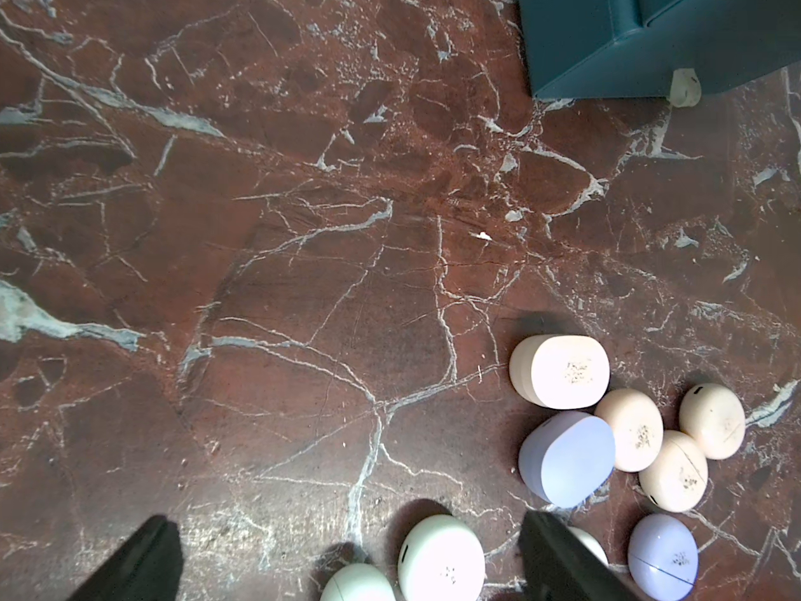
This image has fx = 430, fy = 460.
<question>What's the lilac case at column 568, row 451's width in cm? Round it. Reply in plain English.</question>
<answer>The lilac case at column 568, row 451 has a width of 6 centimetres.</answer>
